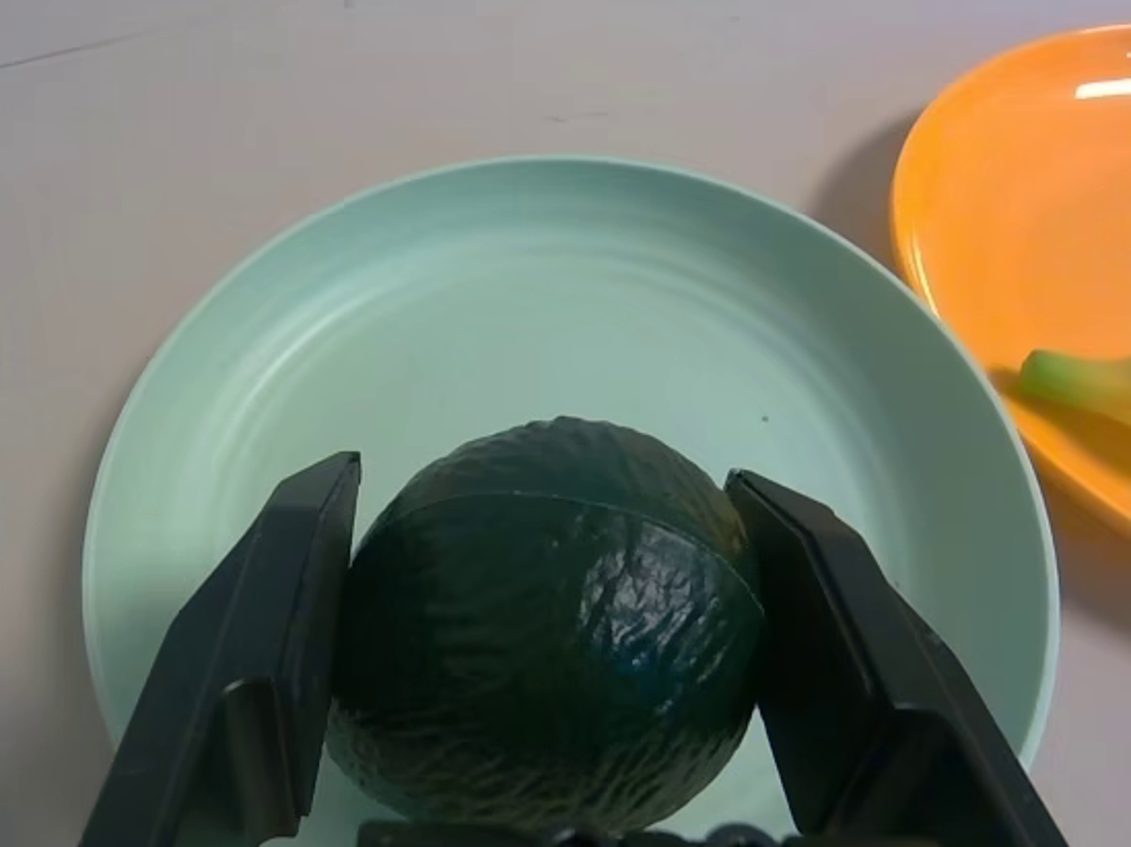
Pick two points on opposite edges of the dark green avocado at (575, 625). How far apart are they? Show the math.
True size ≈ 5.0 cm
Opposite edges: (343, 605), (760, 641)
Size in the image = √((760 − 343)² + (641 − 605)²) = 419 px
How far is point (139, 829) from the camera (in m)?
0.065
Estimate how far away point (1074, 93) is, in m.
0.231
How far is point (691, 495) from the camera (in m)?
0.100
